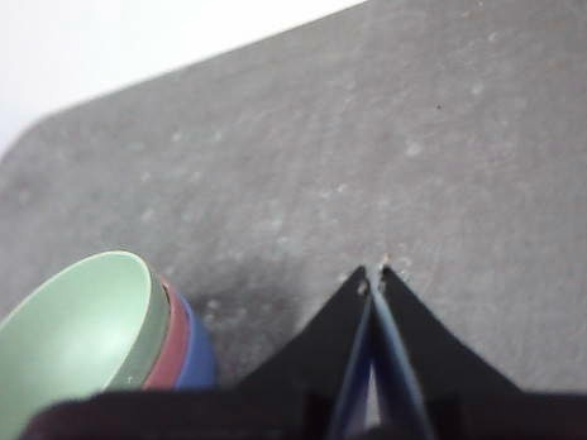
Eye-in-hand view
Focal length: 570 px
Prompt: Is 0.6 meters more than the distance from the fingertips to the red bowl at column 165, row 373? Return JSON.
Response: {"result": true}

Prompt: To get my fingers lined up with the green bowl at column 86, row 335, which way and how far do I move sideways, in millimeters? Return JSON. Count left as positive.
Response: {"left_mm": 212}

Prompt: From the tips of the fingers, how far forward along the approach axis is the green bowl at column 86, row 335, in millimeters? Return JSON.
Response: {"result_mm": 237}

